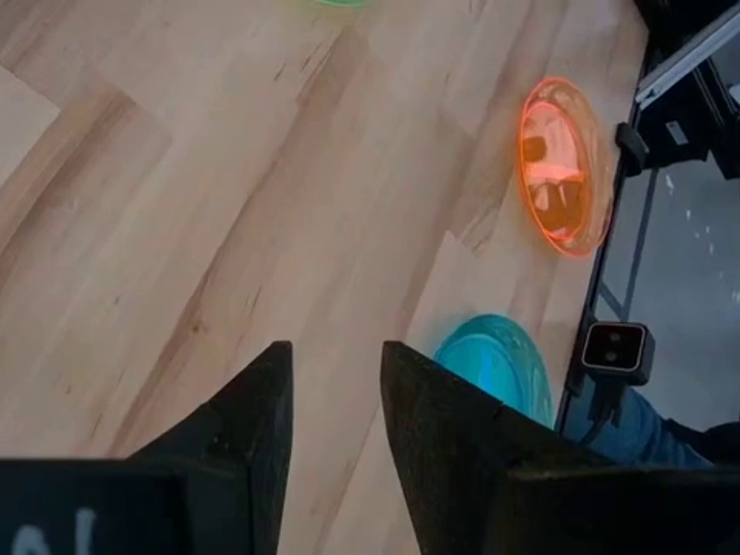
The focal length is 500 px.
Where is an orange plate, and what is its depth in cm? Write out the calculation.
Position in the image: (565, 153)
Endpoints: (561, 78), (570, 255)
Size in pixels = √((570 − 561)² + (255 − 78)²) = 177 px
Actual size ≈ 16.1 cm
Depth = focal length × actual size / size in pixels = 500 × 16.1 / 177 = 45.5 cm
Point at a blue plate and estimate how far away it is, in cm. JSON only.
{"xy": [489, 353], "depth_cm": 36.4}
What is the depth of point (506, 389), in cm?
37.3
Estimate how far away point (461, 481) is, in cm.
6.7
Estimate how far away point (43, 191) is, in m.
0.21
